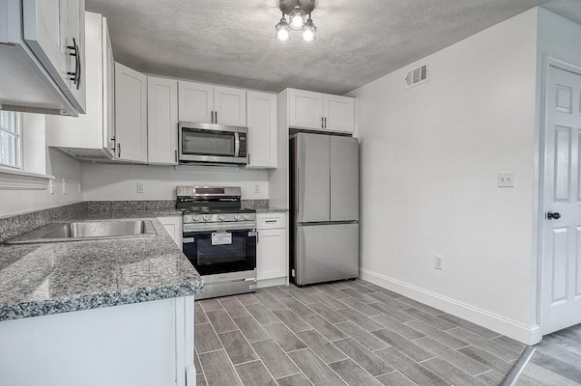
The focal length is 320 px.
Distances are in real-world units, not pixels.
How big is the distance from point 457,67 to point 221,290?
3.08m

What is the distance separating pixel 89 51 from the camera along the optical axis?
6.98ft

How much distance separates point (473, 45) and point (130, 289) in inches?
121

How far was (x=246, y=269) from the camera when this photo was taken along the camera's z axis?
3.45 m

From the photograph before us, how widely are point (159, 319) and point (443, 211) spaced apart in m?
2.74

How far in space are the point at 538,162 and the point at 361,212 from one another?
6.51 feet

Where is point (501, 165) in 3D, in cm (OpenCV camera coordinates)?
(162, -21, 245)

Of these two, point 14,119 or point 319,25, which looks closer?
point 14,119

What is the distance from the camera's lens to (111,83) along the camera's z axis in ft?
8.06

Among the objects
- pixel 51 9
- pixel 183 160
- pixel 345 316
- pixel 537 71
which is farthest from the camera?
pixel 183 160

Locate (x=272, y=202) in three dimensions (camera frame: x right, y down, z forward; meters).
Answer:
(-0.24, 0.12, 4.12)

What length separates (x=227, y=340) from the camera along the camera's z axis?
91.8 inches

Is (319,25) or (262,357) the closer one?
(262,357)

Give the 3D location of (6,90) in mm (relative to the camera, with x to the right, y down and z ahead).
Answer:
(-852, -308, 964)

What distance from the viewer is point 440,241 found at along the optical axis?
295 cm

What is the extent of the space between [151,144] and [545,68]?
11.3 feet

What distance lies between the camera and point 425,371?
6.31 feet

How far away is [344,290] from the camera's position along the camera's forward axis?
11.5 feet

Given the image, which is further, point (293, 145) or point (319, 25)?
point (293, 145)

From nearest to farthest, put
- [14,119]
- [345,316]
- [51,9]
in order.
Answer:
[51,9], [14,119], [345,316]

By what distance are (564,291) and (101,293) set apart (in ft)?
10.4

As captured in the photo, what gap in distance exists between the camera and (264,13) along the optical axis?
7.74 ft

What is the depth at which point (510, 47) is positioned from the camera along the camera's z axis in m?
2.40
